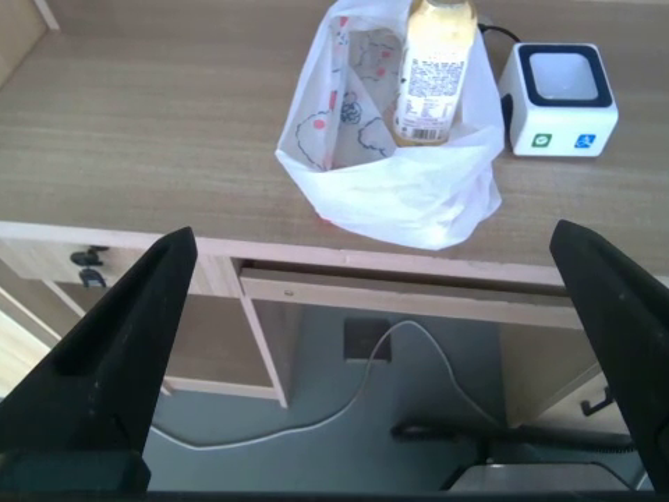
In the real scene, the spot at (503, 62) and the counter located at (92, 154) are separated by 19.7 inches, point to point.
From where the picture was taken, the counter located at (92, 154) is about 18.8 inches away.
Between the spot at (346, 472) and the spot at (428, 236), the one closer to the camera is the spot at (428, 236).
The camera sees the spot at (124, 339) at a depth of 3.4 inches.
